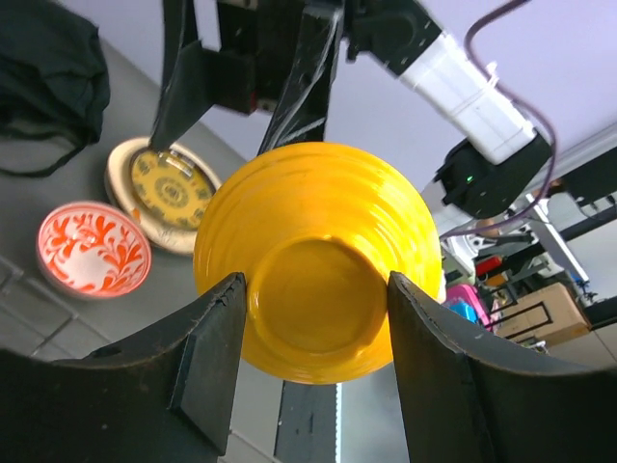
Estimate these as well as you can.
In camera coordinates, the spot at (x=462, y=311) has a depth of 2595 mm.
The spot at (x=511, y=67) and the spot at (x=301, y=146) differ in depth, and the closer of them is the spot at (x=301, y=146).
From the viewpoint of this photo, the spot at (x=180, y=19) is 261 mm away.
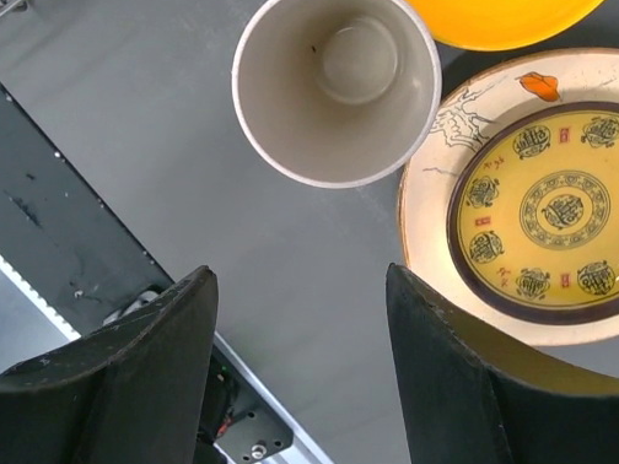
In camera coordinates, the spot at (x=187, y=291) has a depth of 119 mm.
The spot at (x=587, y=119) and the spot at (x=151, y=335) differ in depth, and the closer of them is the spot at (x=151, y=335).
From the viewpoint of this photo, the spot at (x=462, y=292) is 331 mm away.
